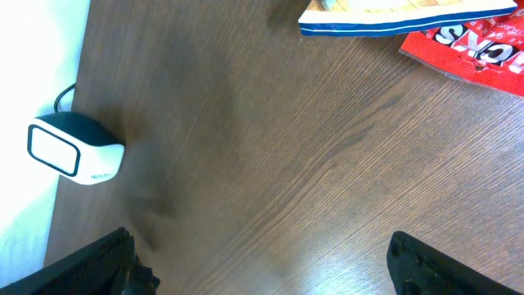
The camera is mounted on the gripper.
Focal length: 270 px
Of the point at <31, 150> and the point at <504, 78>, the point at <31, 150> is higher.
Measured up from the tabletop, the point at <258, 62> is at 0.0 centimeters.
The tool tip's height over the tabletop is 22.2 centimeters.
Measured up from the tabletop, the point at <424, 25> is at 4.3 centimeters.
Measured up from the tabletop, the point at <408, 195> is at 0.0 centimeters.
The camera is 29.2 centimeters above the tabletop.
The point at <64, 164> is 7.2 centimeters above the tabletop.
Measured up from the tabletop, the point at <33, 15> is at 6.4 centimeters.
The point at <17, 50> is 8.1 centimeters above the tabletop.
